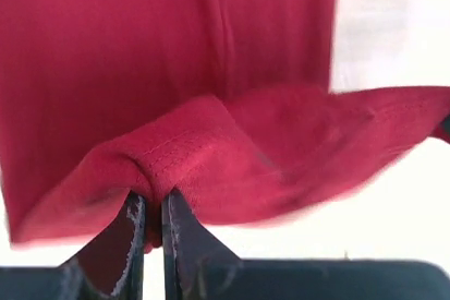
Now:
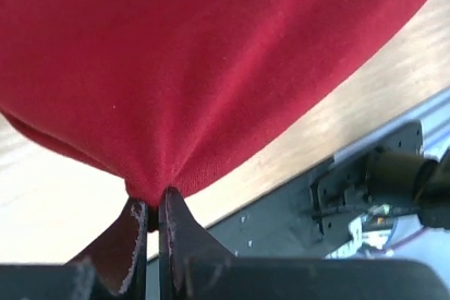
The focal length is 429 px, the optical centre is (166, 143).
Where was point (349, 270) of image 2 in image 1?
on the gripper
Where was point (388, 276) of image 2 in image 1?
on the gripper
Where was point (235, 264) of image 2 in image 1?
on the gripper
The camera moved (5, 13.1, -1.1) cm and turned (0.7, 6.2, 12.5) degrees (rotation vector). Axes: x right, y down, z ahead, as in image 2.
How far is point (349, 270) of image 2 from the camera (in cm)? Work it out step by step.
Match in image 1: it moves with the camera, so can't triangulate
Estimated depth: about 3.4 cm
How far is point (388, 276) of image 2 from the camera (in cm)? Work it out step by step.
Match in image 1: it moves with the camera, so can't triangulate
Estimated depth: about 3.4 cm
